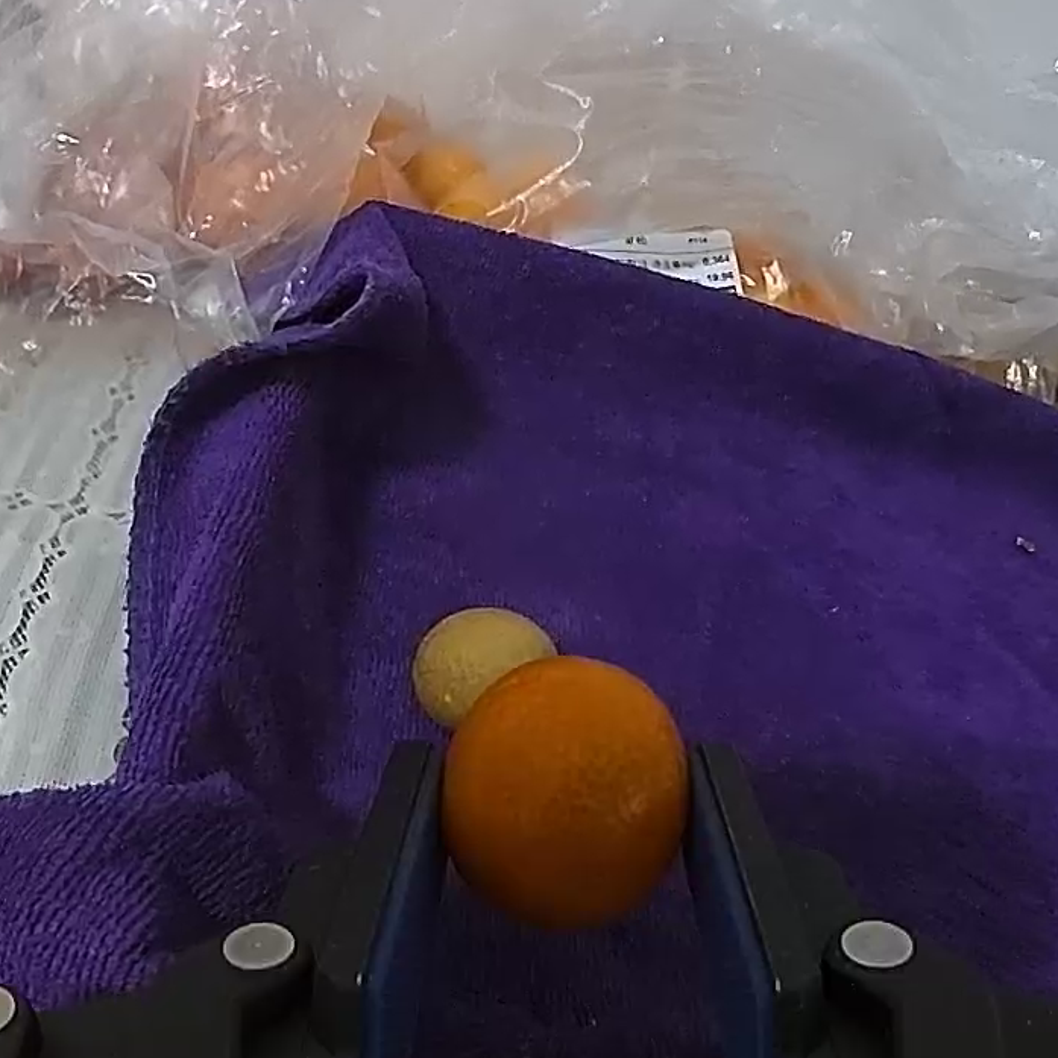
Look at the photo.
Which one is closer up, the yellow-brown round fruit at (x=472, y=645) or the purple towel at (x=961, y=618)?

the yellow-brown round fruit

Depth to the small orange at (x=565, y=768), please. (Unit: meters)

around 0.105 m

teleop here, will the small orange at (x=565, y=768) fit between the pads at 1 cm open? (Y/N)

N

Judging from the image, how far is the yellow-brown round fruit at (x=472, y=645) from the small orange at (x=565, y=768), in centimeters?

around 5.2 cm

